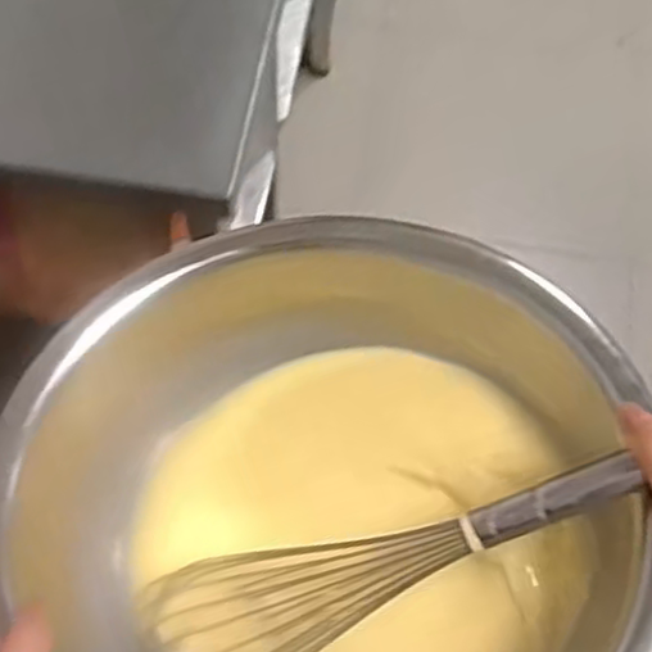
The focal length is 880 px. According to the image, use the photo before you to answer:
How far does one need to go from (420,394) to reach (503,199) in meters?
1.626

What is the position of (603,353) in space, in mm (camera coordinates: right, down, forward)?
(167, 19, 541)

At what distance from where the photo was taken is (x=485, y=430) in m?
0.586

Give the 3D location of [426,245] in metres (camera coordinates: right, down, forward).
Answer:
(0.065, -0.049, 0.595)

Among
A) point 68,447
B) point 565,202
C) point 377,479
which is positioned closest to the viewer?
point 377,479

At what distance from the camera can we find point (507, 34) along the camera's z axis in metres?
2.229

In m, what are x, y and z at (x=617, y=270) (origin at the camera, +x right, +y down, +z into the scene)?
(0.685, -0.119, 2.151)

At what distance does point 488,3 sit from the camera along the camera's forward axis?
7.403 feet

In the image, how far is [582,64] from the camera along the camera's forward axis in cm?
219.1

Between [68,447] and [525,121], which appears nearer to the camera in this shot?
[68,447]

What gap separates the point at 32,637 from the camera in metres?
0.443

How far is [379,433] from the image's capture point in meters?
0.612

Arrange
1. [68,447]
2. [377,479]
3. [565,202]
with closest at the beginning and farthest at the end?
[377,479] < [68,447] < [565,202]

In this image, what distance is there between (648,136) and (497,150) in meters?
0.341

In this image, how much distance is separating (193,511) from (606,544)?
0.280 metres

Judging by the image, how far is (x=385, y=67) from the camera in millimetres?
2218

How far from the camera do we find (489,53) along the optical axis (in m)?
2.209

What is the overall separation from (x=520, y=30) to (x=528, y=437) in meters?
1.834

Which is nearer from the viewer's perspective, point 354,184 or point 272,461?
point 272,461

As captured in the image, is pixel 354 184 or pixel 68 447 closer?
pixel 68 447

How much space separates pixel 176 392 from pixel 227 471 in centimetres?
11.4

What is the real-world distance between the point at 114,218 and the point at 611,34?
151.0 centimetres

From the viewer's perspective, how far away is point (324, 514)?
609 mm
